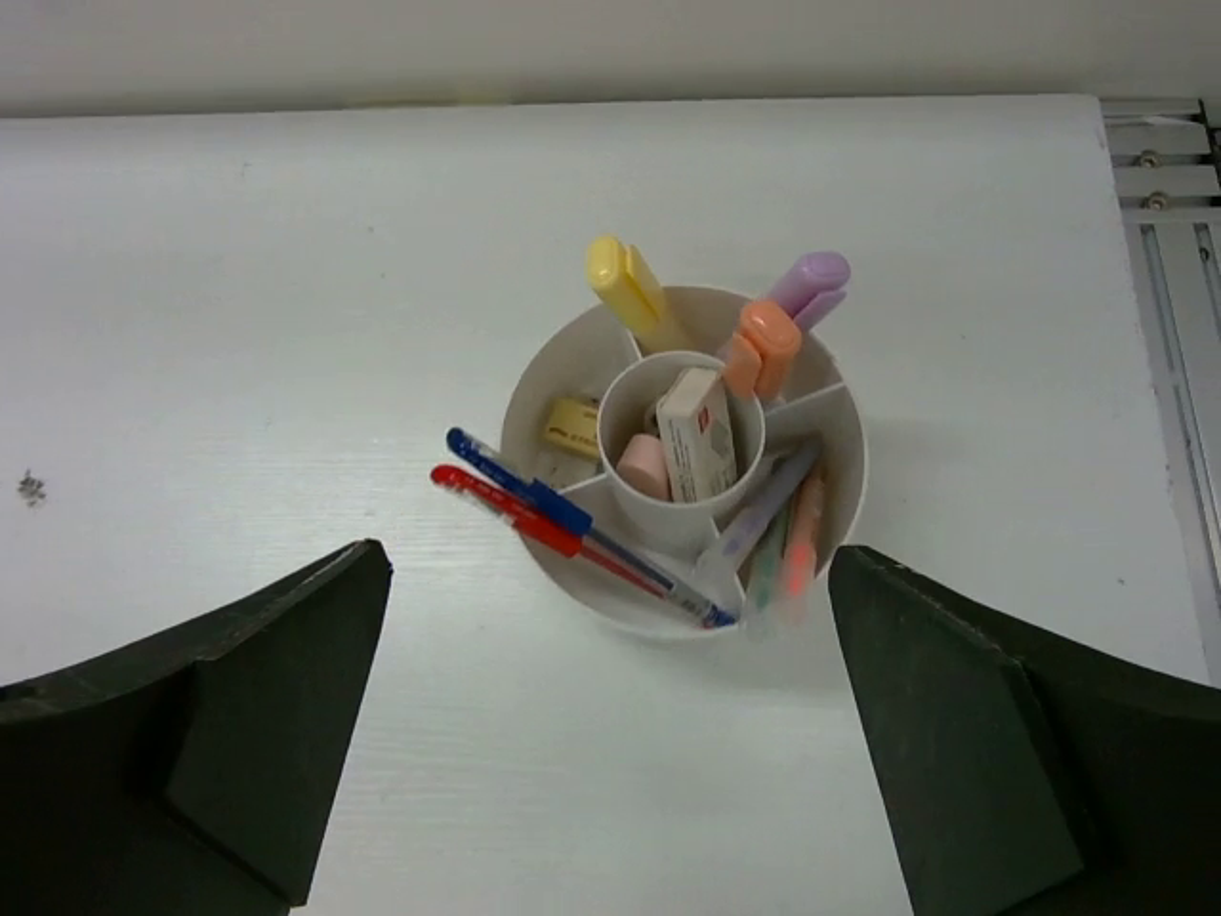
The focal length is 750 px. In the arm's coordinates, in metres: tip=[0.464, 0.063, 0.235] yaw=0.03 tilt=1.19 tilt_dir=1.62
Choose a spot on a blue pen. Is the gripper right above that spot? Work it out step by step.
Blue pen: pixel (689, 602)
Where the gripper would land: (642, 650)
Offset right in the image: about 0.021 m
Offset up in the image: about 0.012 m
Image right, in the arm's axes = (cos(yaw), sin(yaw)) = (cos(0.03), sin(0.03)) = (1.000, 0.030)
Image up, in the arm's axes = (-sin(yaw), cos(yaw)) = (-0.030, 1.000)
Move = offset right * image right + offset up * image up = 0.021 * (1.000, 0.030) + 0.012 * (-0.030, 1.000) = (0.021, 0.013) m
New position = tip + move = (0.464, 0.063) + (0.021, 0.013) = (0.485, 0.076) m
Distance to move = sqrt(0.021^2 + 0.013^2) = 0.025 m
Lined up (within 0.02 m)? 0.025 >= 0.02, so no
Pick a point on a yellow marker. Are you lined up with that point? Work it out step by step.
Yellow marker: pixel (620, 277)
Where the gripper would land: (642, 650)
Offset right in the image: about 0.000 m
Offset up in the image: about 0.121 m
Image right, in the arm's axes = (cos(yaw), sin(yaw)) = (cos(0.03), sin(0.03)) = (1.000, 0.030)
Image up, in the arm's axes = (-sin(yaw), cos(yaw)) = (-0.030, 1.000)
Move = offset right * image right + offset up * image up = 0.000 * (1.000, 0.030) + 0.121 * (-0.030, 1.000) = (-0.004, 0.121) m
New position = tip + move = (0.464, 0.063) + (-0.004, 0.121) = (0.460, 0.184) m
Distance to move = sqrt((-0.004)^2 + 0.121^2) = 0.121 m
Lined up (within 0.02 m)? 0.121 >= 0.02, so no
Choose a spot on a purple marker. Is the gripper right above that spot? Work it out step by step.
Purple marker: pixel (821, 271)
Where the gripper would land: (642, 650)
Offset right in the image: about 0.071 m
Offset up in the image: about 0.117 m
Image right, in the arm's axes = (cos(yaw), sin(yaw)) = (cos(0.03), sin(0.03)) = (1.000, 0.030)
Image up, in the arm's axes = (-sin(yaw), cos(yaw)) = (-0.030, 1.000)
Move = offset right * image right + offset up * image up = 0.071 * (1.000, 0.030) + 0.117 * (-0.030, 1.000) = (0.067, 0.119) m
New position = tip + move = (0.464, 0.063) + (0.067, 0.119) = (0.531, 0.182) m
Distance to move = sqrt(0.067^2 + 0.119^2) = 0.137 m
Lined up (within 0.02 m)? 0.137 >= 0.02, so no
